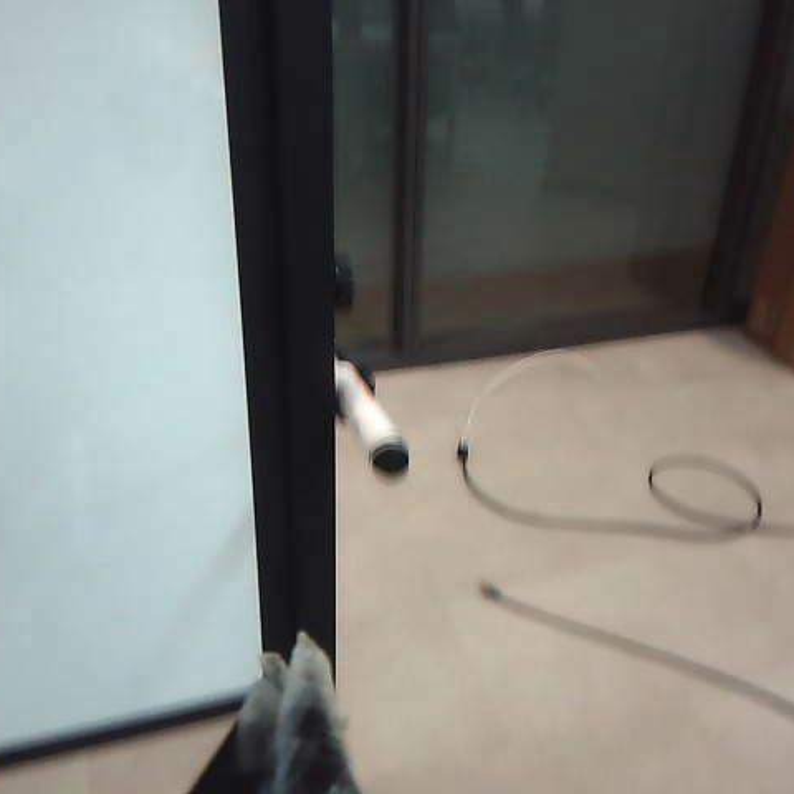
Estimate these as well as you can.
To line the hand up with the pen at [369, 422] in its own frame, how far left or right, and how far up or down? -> right: 9 mm, down: 82 mm
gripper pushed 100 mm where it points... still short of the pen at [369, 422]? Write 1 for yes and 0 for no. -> 1
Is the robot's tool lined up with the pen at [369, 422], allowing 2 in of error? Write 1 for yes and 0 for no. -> 0
